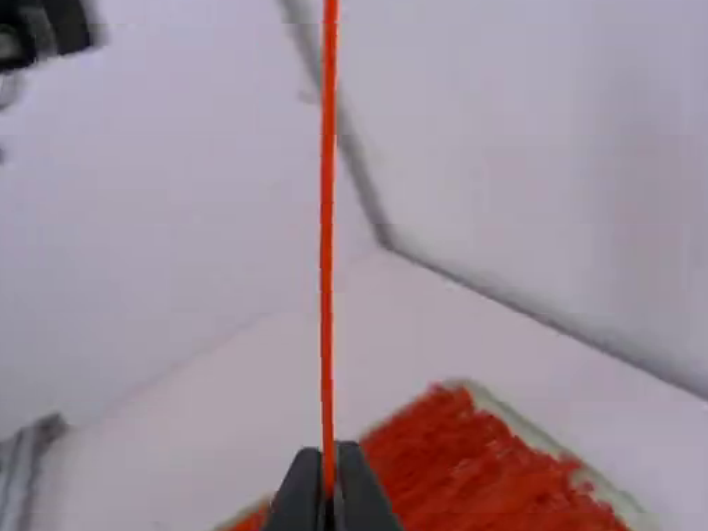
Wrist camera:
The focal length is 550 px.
### How much distance separates the camera from point (285, 428), in centimeters? Reply in plain English.
About 66.4 cm.

### Please report the distance between the lens and point (513, 423). I need it in centimeters. Reply in plain English.
54.2 cm or so.

### Please compute the straight-line distance between point (169, 78) and point (513, 423). I need it in centimeters. Reply in plain English.
Roughly 66.8 cm in a straight line.

